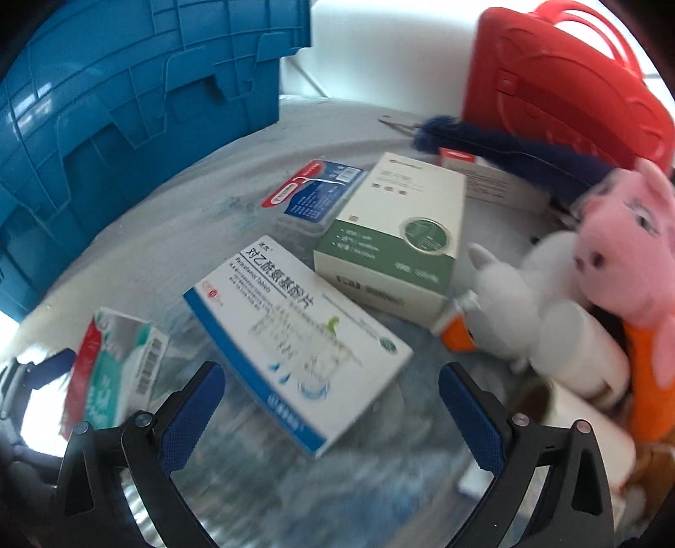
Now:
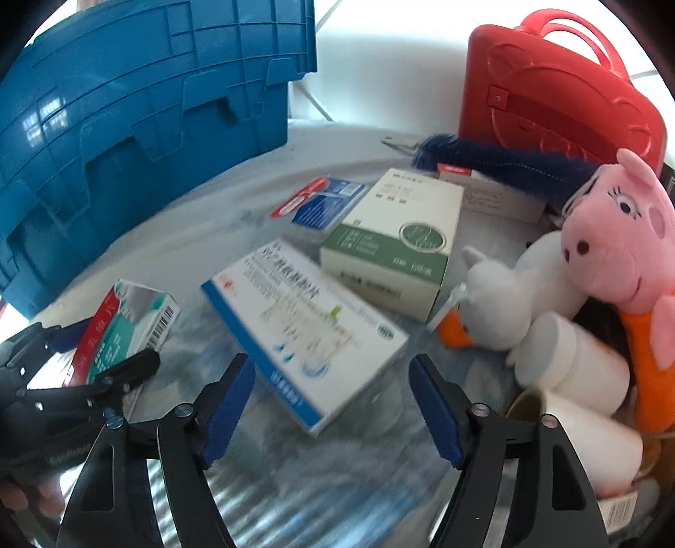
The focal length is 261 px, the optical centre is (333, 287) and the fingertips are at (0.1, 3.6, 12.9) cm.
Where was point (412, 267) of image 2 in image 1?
[416, 273]
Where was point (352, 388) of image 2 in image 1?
[355, 409]
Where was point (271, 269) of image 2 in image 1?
[259, 274]
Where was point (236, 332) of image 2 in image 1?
[226, 351]
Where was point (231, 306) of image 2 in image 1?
[217, 318]
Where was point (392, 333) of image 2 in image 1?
[395, 345]
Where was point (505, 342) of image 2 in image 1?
[511, 350]
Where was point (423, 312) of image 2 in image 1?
[425, 317]
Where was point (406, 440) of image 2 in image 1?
[407, 449]
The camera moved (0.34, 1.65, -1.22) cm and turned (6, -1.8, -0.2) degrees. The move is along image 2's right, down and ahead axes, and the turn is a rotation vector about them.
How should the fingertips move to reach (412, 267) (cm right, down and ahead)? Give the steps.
In image 1: (416, 273)
Lens distortion: small
With the camera's turn undone = (416, 273) rotated by (-6, 1.8, 0.2) degrees = (425, 301)
Parallax in y = 301 − 267 = 34 px
Pixels from centre = 301 − 287 = 14 px
Depth = (focal length × move down − pixels from centre × move ahead) ÷ parallax = (261 × 1.65 − 14 × (-1.22)) ÷ 34 = (430.65 − (-17.08)) ÷ 34 = 447.73 ÷ 34 = 13.2 cm
Right of the camera ≈ 4.2 cm
Down from the camera ≈ -1.0 cm
From the fingertips = (right, down, depth) − fingertips = (4.2, -1.0, 13.2) − (0.1, 3.6, 12.9) = (4.1, -4.6, 0.3) cm
Between the fingers? no
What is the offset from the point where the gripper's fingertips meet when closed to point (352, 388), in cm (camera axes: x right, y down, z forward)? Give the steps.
In image 1: (355, 409)
Lens distortion: small
With the camera's turn undone = (355, 409) rotated by (-6, 1.8, 0.2) degrees = (364, 445)
Parallax in y = 445 − 388 = 57 px
Pixels from centre = 445 − 287 = 158 px
Depth = (focal length × move down − pixels from centre × move ahead) ÷ parallax = (261 × 1.65 − 158 × (-1.22)) ÷ 57 = (430.65 − (-192.76)) ÷ 57 = 623.41 ÷ 57 = 10.9 cm
Right of the camera ≈ 0.8 cm
Down from the camera ≈ 4.5 cm
From the fingertips = (right, down, depth) − fingertips = (0.8, 4.5, 10.9) − (0.1, 3.6, 12.9) = (0.7, 0.9, -2.0) cm
Between the fingers? yes
